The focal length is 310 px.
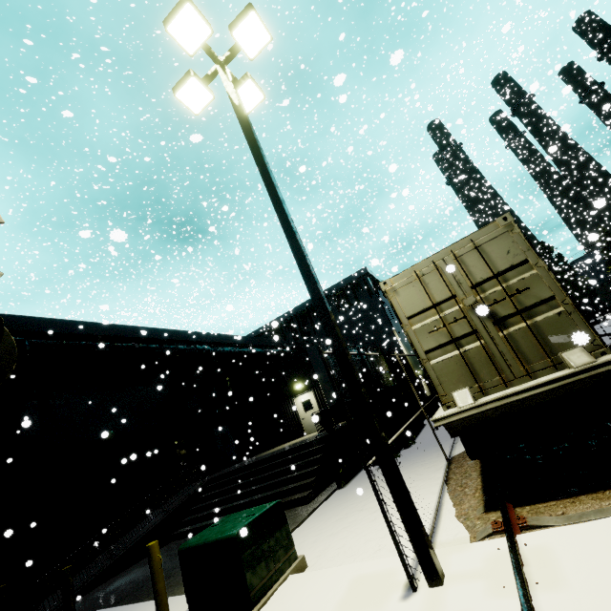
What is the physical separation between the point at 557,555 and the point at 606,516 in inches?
43.7

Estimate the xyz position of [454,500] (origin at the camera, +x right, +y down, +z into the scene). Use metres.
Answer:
(2.83, 3.69, 5.78)

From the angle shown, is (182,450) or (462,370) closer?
(462,370)

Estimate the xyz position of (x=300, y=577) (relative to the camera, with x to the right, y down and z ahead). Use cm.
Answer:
(-8, 433, 488)

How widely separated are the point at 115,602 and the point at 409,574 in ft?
26.3

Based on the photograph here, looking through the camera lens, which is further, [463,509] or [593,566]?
[463,509]

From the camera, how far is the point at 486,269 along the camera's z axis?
543 centimetres

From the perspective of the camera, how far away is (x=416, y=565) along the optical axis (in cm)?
396

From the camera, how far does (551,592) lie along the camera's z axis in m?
2.76

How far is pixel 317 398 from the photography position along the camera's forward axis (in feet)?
64.0

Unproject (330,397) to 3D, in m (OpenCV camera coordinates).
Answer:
(1.56, 5.69, 18.86)

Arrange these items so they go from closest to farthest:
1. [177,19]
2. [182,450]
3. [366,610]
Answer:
[366,610] → [177,19] → [182,450]

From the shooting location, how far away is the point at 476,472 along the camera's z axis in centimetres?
647

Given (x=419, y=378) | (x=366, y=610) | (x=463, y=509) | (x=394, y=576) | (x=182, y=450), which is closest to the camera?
(x=366, y=610)

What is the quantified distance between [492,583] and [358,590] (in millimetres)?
1666

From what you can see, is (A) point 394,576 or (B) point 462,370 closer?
(A) point 394,576

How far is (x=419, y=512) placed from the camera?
5.93 m

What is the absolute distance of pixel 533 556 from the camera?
329cm

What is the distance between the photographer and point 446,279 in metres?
5.72

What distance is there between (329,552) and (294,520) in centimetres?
294

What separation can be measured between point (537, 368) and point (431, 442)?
7.95m

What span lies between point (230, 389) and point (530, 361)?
68.0ft

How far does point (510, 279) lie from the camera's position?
5254mm
